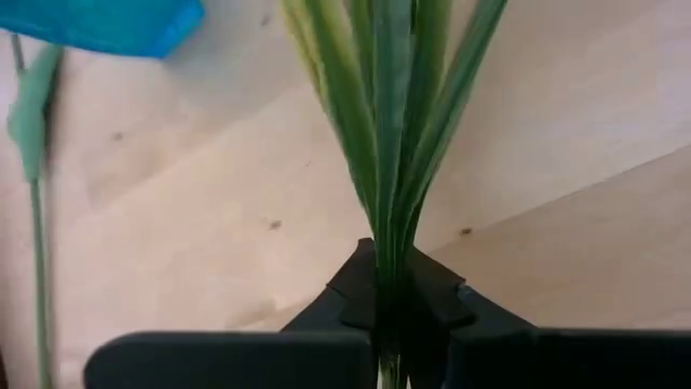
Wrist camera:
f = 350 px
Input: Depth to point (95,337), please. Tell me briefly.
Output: It's roughly 7.7 inches from the lens.
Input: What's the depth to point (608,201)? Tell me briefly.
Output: 4.4 inches.
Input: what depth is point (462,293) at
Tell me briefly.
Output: It's 2.7 inches away.
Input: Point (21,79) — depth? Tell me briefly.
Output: Close to 8.7 inches.
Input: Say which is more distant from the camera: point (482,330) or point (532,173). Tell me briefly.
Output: My answer is point (532,173).
